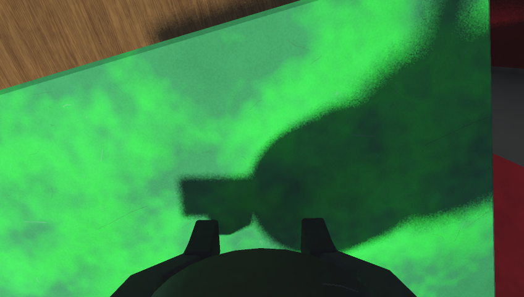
Give the straight-line distance between point (374, 20) and the tool tip. Tell me briefly.
=> My estimate: 9.9 centimetres.
Where does point (409, 150) sit relative to the end effector, in its frame, along all three axes? Tell me briefly.
=> 6.6 centimetres right, 3.6 centimetres up and 1.0 centimetres forward to get there.
Based on this wrist cam shot, is point (233, 47) left of where the TCP is now?
=> Yes.
